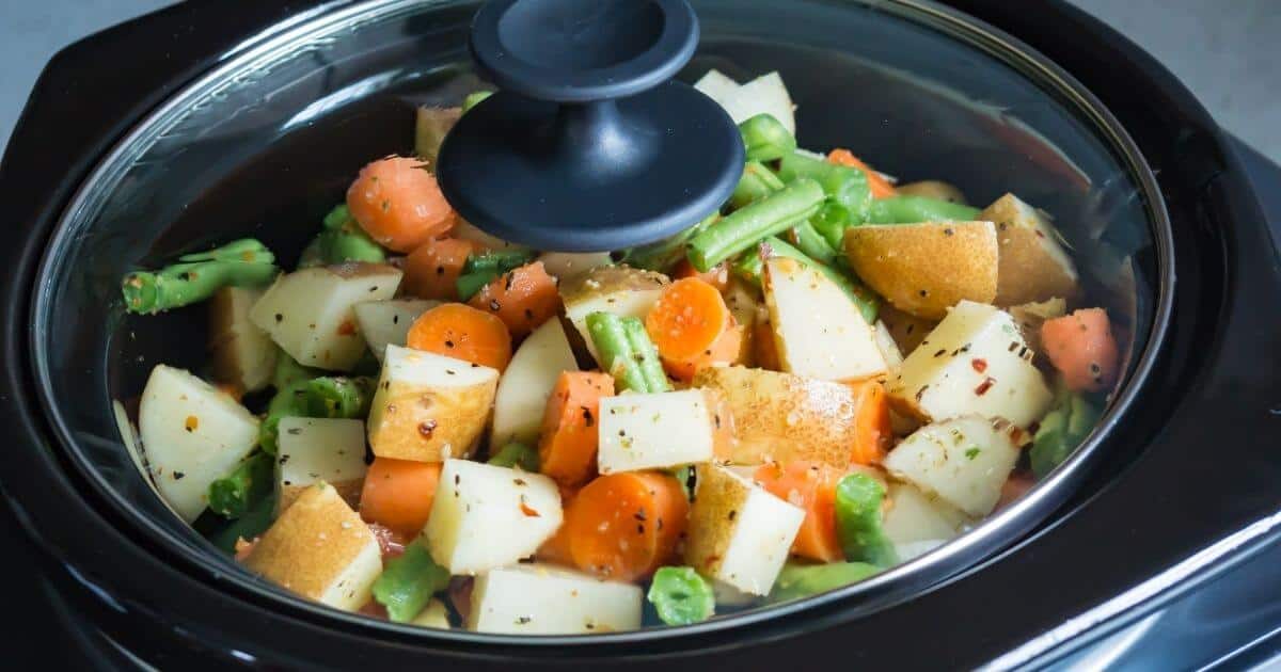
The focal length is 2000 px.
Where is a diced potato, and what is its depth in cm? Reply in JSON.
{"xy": [551, 602], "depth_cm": 43.9}
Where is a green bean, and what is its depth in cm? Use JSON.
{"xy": [199, 276], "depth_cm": 53.7}
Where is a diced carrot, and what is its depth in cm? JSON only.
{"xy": [627, 524], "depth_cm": 45.2}
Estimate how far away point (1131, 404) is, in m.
0.453
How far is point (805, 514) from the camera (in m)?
0.454
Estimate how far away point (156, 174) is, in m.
0.553
